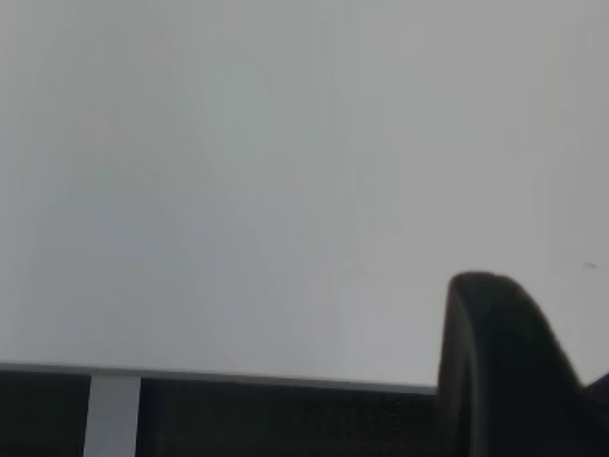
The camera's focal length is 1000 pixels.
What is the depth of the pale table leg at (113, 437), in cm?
116.3
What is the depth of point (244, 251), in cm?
48.7
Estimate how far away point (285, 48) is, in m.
0.54
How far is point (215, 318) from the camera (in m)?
0.47
